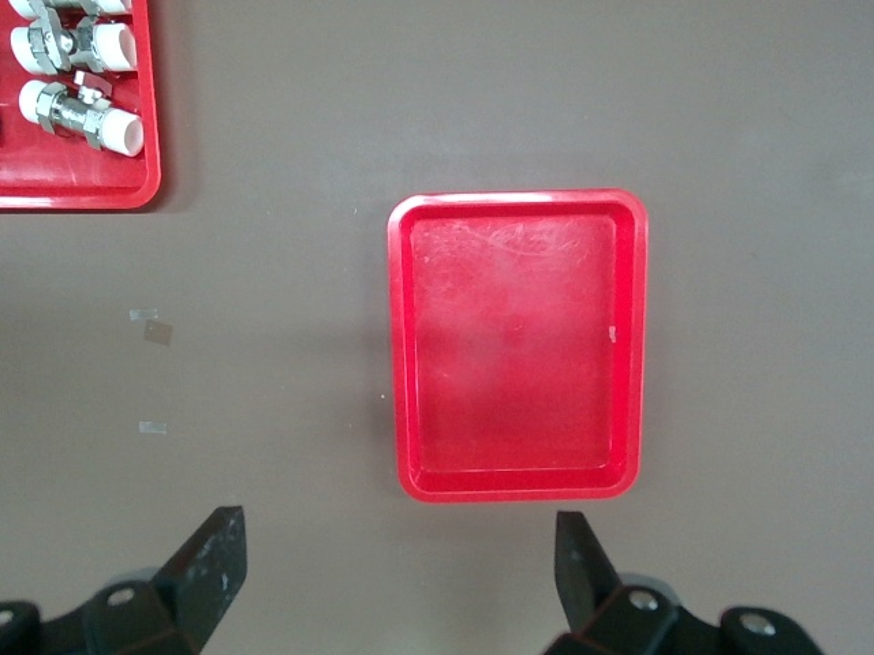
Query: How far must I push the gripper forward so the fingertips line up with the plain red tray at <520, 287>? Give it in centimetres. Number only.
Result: 41.4
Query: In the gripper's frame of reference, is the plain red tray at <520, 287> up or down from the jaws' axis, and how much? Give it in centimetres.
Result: up: 5.8
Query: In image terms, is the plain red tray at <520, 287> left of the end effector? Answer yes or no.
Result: No
